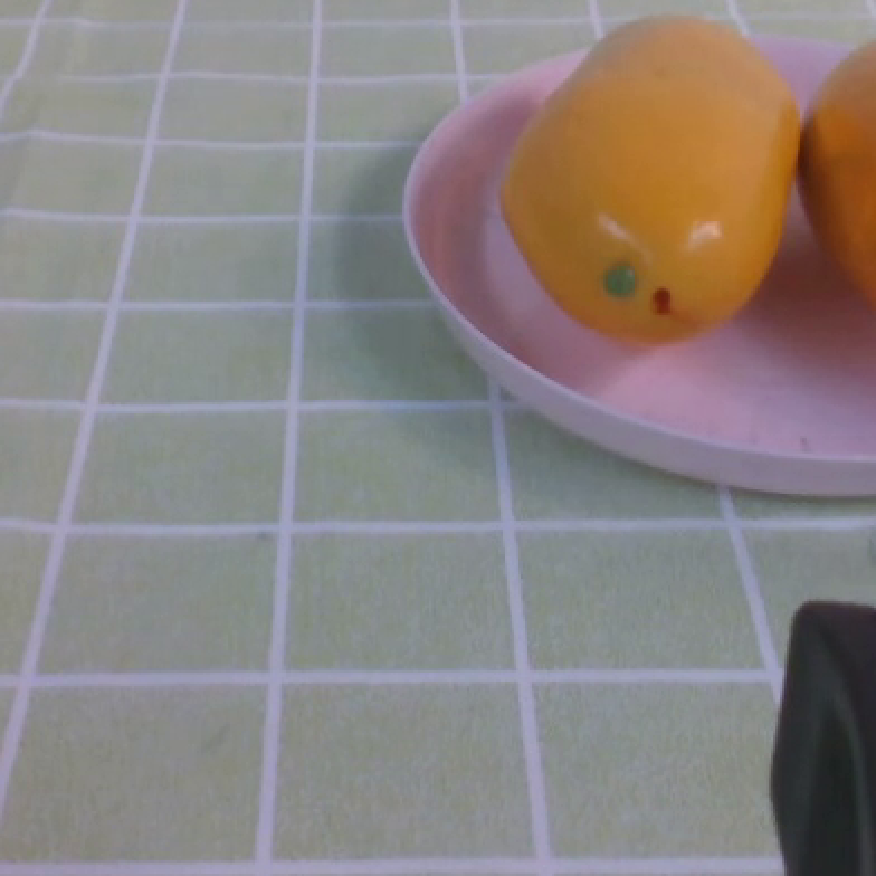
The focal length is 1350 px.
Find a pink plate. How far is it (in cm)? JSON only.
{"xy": [803, 398], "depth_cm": 32.0}
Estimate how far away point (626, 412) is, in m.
0.316
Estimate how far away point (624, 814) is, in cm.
24.1
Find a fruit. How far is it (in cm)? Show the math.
Location: (649, 170)
Endpoints: (558, 88), (764, 273)
Apparent size = sqrt((764 - 558)**2 + (273 - 88)**2) = 277 px
Actual size ~ 6.6 cm
Distance = focal length * actual size / apparent size = 1350 * 6.6 / 277 = 32.2 cm
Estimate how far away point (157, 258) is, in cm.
37.0
